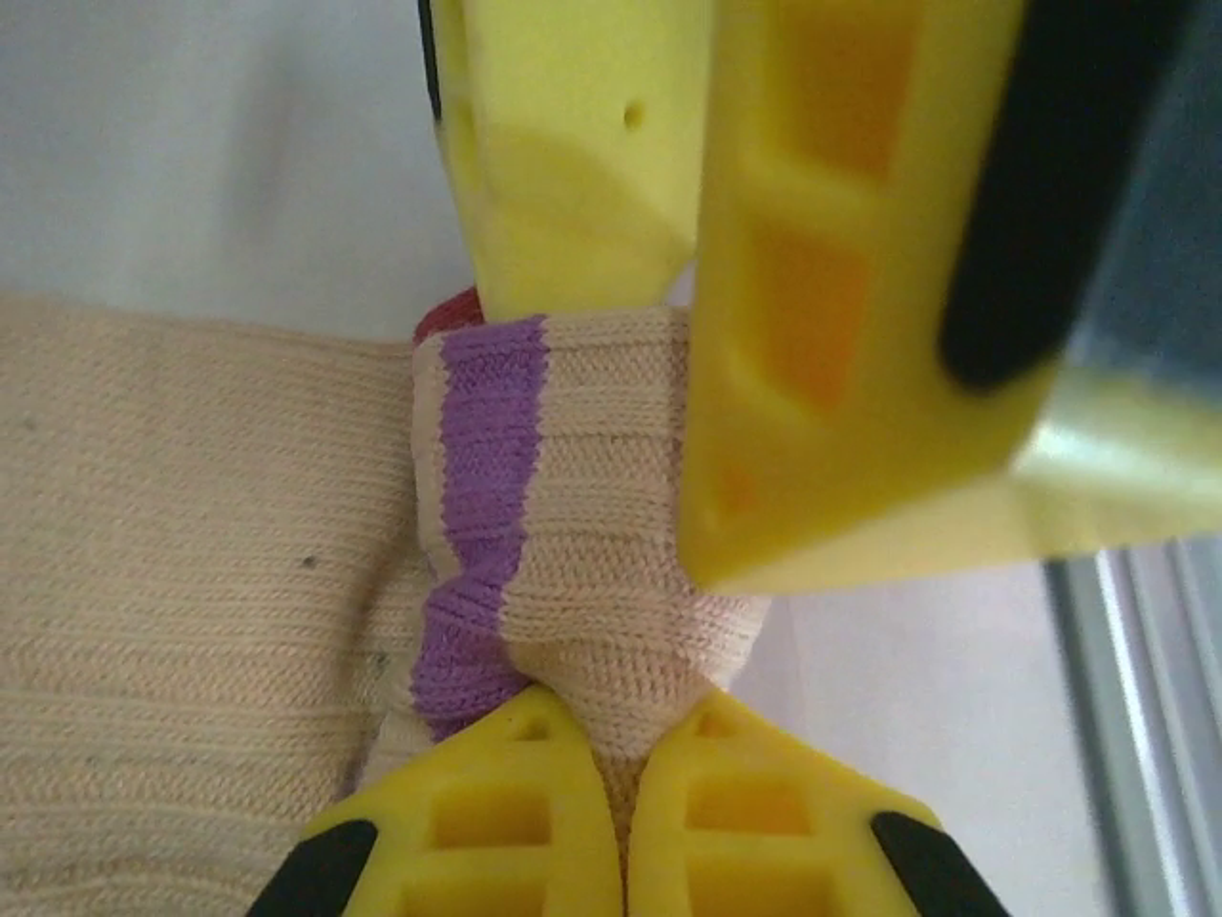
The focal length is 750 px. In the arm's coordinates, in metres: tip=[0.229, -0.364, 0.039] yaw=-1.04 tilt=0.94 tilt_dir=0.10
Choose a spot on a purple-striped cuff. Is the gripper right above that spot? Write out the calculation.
Purple-striped cuff: at (571, 554)
Going straight down, the gripper lands at: (542, 740)
Gap right in the picture ≈ -0.015 m, after correcting for the viewing angle (in raw pixels, the point is right of the landing spot)
Gap up in the picture ≈ 0.018 m
Picture right, in the arm's axes = (cos(yaw), sin(yaw)) = (cos(-1.04), sin(-1.04)) = (0.506, -0.862)
Picture up, in the arm's axes = (-sin(yaw), cos(yaw)) = (0.862, 0.506)
Move = gap right × picture right + gap up × picture up = -0.015 × (0.506, -0.862) + 0.018 × (0.862, 0.506) = (0.008, 0.022) m
Goal = tip + move = (0.229, -0.364) + (0.008, 0.022) = (0.237, -0.342) m
Length of the move = √(0.008² + 0.022²) = 0.023 m
Lined up (within 0.02 m)? 0.023 ≥ 0.02, so no
